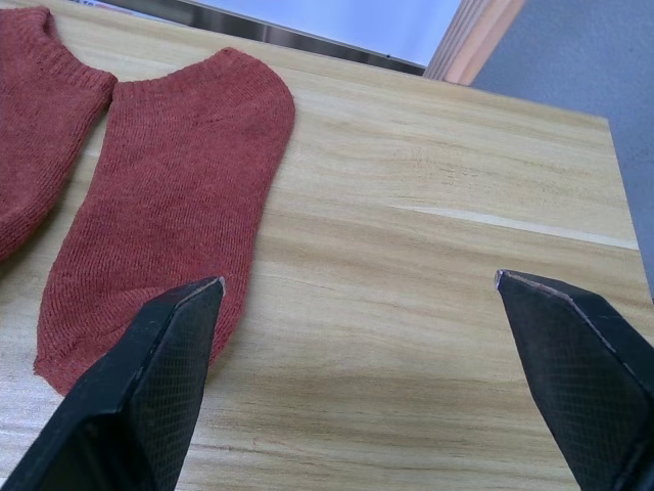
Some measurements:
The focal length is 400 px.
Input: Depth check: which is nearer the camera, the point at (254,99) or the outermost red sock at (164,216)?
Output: That's the outermost red sock at (164,216).
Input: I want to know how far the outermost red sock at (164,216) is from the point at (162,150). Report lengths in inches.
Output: Best guess: 1.5 in.
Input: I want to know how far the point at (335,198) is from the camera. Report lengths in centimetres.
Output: Depth: 19.1 cm.
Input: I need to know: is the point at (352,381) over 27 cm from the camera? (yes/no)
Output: No
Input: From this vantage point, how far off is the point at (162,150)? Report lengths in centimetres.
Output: Estimated at 19.0 cm.
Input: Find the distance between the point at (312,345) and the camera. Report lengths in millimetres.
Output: It's roughly 158 mm from the lens.
